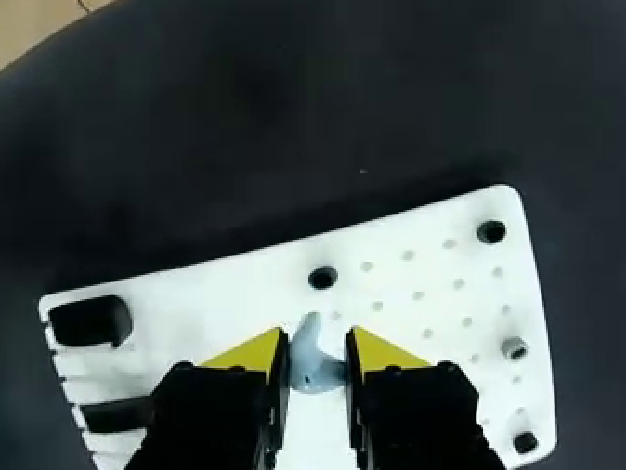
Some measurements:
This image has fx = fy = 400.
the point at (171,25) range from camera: 20.4 centimetres
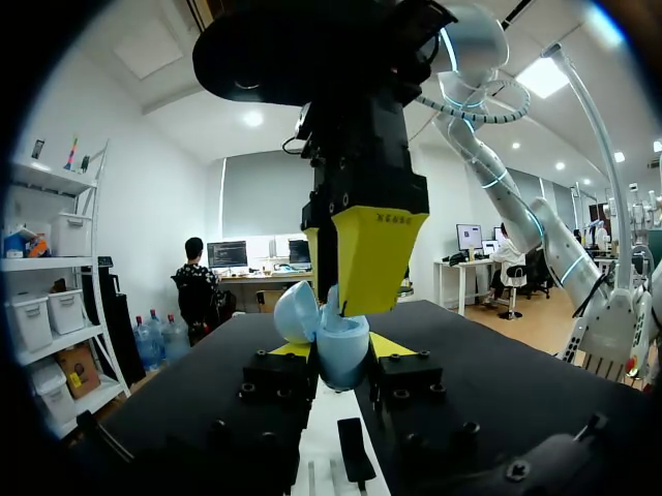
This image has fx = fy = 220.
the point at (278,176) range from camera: 286.0 centimetres
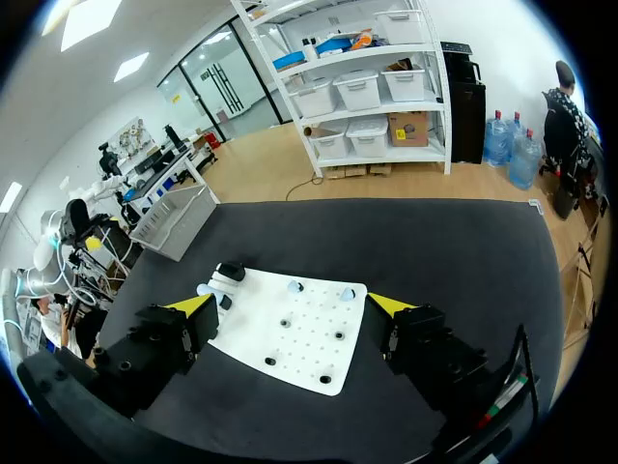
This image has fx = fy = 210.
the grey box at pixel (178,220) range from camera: 47.3 centimetres
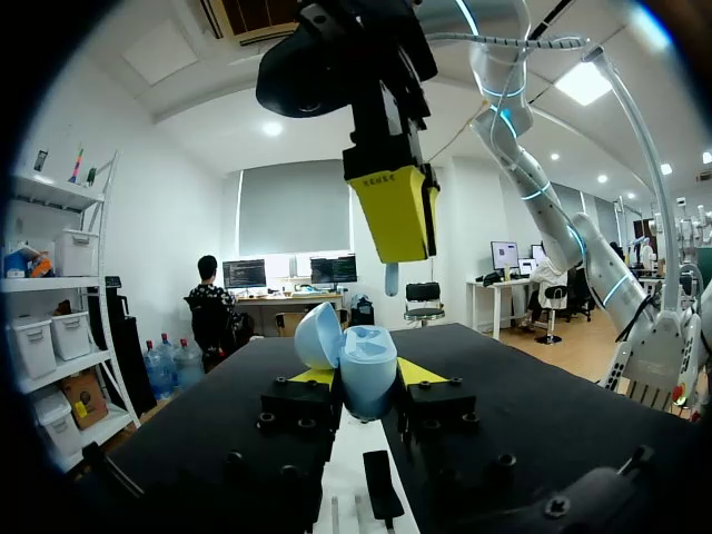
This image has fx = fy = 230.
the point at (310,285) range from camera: 270.0 centimetres
